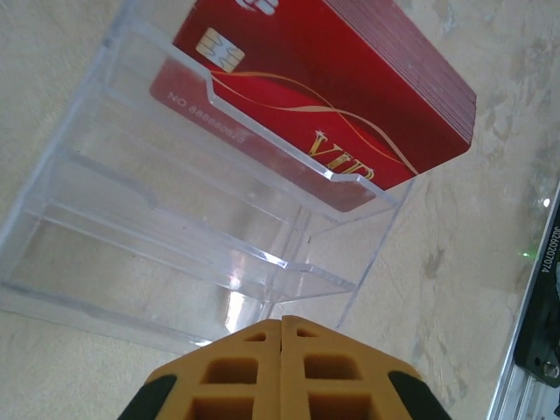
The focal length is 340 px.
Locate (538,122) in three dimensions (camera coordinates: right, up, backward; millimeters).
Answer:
(223, 72, -287)

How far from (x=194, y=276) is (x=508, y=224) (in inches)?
9.91

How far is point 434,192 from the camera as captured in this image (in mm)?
221

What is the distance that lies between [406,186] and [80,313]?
17.8cm

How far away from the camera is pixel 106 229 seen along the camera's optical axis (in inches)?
4.97

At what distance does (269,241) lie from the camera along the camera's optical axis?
0.526 feet

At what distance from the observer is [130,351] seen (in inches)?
5.20

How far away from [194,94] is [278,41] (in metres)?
0.031

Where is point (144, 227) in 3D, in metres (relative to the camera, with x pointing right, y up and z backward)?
(-0.051, -0.008, -0.133)

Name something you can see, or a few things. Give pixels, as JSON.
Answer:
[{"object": "clear plastic case", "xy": [175, 227]}]

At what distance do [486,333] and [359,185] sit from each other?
21.4 cm

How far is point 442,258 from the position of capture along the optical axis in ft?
0.744

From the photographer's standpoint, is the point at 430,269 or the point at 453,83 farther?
the point at 430,269

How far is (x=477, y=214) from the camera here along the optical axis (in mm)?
245

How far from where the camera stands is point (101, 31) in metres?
0.124

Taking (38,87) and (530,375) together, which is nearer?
(38,87)

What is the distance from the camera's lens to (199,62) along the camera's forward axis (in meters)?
0.091
